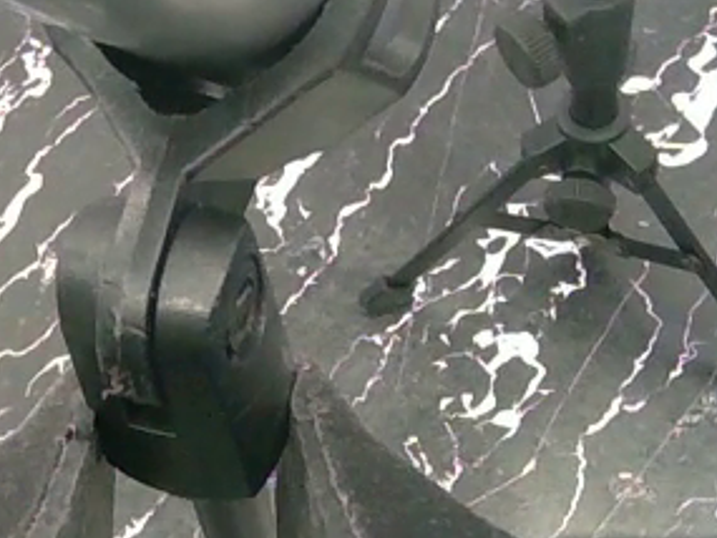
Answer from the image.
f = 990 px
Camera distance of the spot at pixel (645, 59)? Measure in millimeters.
Approximately 449 mm.
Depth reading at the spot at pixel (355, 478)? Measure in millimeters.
Approximately 97 mm.
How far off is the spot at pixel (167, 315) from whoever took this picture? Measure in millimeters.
Approximately 103 mm.
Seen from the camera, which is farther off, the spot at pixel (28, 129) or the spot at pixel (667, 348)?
The spot at pixel (28, 129).
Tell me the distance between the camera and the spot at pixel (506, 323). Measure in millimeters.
Approximately 410 mm.
